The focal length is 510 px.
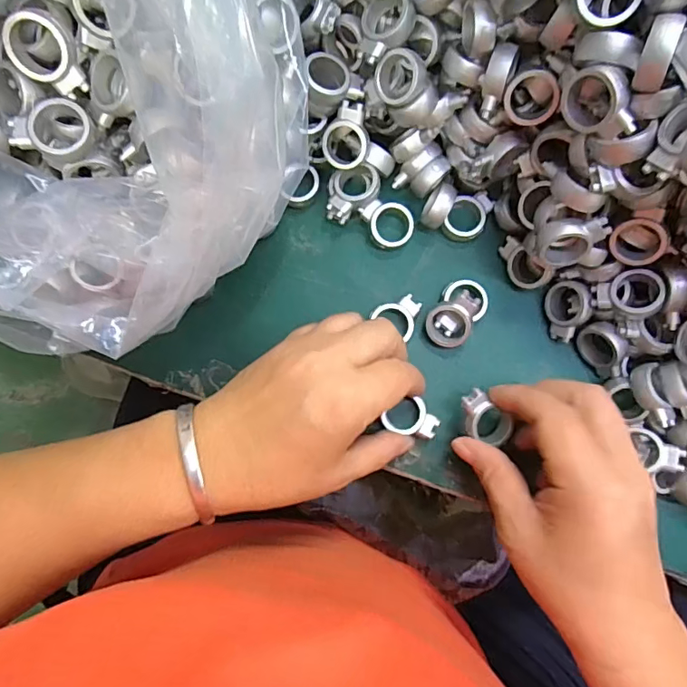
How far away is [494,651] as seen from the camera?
15.75 inches

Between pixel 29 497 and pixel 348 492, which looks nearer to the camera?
pixel 29 497

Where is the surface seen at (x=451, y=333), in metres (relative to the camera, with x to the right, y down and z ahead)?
(0.063, -0.006, 0.297)

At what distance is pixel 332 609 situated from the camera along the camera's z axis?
0.228 metres

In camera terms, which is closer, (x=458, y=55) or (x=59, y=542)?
(x=59, y=542)

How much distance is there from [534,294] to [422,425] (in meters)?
0.104

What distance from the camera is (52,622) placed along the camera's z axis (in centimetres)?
17.5

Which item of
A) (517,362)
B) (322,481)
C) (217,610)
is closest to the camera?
(217,610)

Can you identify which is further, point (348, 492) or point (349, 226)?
point (348, 492)

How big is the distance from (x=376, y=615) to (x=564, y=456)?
0.114 meters

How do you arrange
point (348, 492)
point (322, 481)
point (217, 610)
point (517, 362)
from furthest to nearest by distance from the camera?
point (348, 492) → point (517, 362) → point (322, 481) → point (217, 610)

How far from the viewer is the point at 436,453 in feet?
0.964

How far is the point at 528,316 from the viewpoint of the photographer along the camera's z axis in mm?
304

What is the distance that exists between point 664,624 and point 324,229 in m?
0.262

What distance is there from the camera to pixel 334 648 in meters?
0.207

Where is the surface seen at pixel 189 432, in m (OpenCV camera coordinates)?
(-0.068, 0.039, 0.224)

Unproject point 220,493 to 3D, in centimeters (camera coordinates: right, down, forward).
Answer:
(-5.3, 6.5, 21.9)

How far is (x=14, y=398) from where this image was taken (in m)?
1.046

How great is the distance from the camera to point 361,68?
276mm

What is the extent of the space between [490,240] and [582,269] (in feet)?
0.179

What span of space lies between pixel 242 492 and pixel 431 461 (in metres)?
0.120

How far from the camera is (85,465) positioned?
0.218 metres

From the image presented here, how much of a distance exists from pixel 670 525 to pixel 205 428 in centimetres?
26.7
